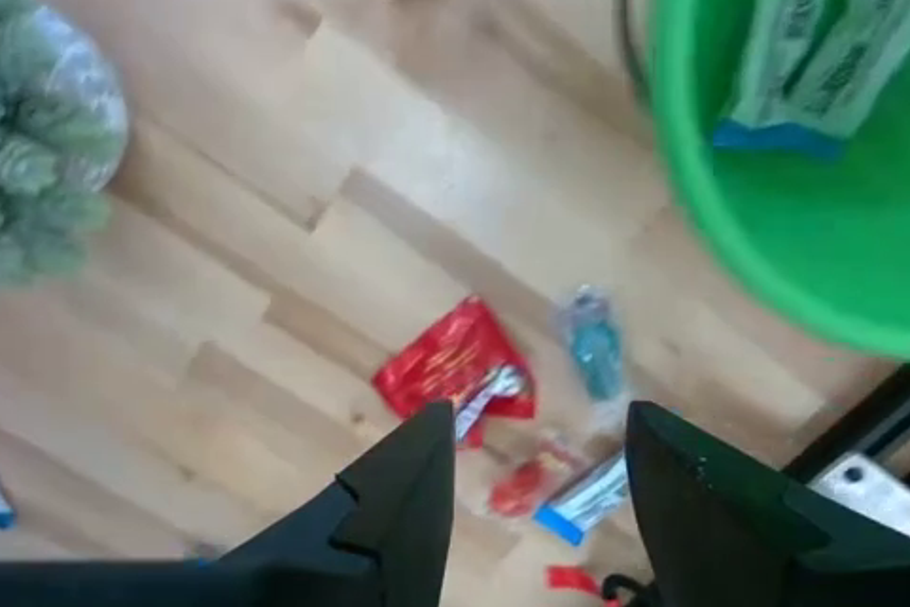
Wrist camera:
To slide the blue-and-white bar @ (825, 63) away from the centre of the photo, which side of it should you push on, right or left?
left
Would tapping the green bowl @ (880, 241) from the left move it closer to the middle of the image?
no
